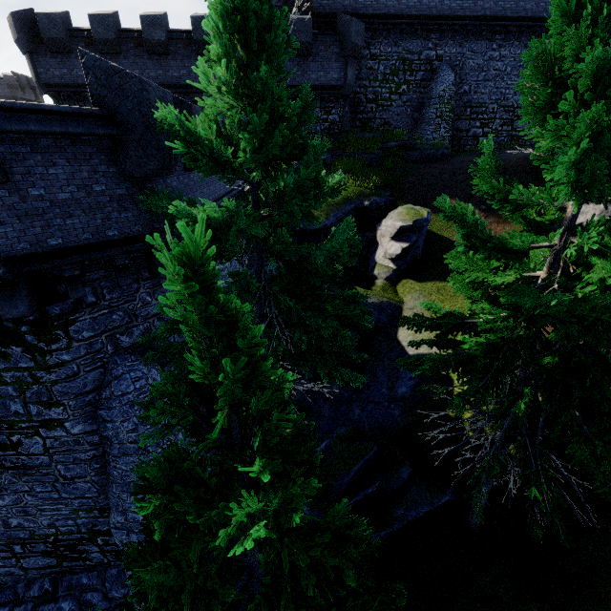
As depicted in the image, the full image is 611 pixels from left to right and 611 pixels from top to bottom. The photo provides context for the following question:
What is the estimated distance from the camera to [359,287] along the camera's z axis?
1335 cm

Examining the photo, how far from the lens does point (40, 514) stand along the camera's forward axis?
982 centimetres

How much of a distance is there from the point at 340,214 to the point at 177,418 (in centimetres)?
1315

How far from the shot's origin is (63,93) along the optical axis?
2052 centimetres

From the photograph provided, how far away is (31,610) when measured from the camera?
1117 centimetres

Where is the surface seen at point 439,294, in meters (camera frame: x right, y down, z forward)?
(5.46, -0.45, 12.44)

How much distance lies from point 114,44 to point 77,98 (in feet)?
15.0

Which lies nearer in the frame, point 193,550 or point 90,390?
point 193,550

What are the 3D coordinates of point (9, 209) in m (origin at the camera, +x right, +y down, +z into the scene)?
(-5.50, -1.78, 5.67)

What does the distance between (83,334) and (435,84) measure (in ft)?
91.6

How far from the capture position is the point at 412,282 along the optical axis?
13250mm

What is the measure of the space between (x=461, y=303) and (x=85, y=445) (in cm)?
1330

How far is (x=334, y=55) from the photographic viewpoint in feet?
65.5

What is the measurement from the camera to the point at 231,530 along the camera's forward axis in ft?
9.49

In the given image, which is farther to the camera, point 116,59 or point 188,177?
point 116,59

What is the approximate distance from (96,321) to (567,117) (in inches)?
398

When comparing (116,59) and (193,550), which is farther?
(116,59)

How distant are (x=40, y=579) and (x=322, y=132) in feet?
90.9

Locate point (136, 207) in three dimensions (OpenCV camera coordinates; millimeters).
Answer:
(-3999, -2322, 7250)

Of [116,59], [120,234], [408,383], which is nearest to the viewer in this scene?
[120,234]

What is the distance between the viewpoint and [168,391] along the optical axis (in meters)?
3.36

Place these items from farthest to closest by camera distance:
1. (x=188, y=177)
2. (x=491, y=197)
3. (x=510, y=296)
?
(x=188, y=177) → (x=491, y=197) → (x=510, y=296)

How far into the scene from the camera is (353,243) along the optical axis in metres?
7.82
